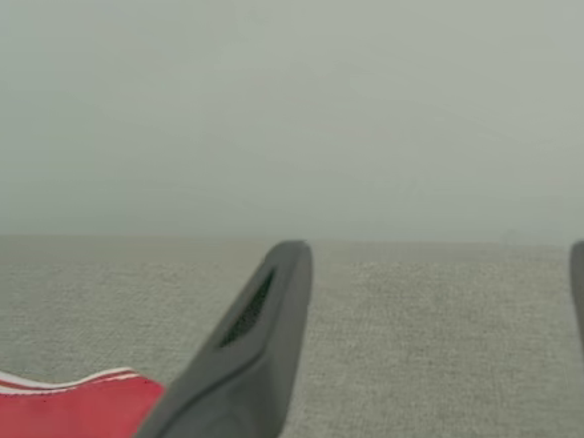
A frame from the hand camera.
- camera depth of the spot at (x=236, y=8): 57 cm.
- the spot at (x=536, y=172) depth estimate: 55 cm.
- closer: the spot at (x=410, y=422) or the spot at (x=181, y=56): The spot at (x=410, y=422).
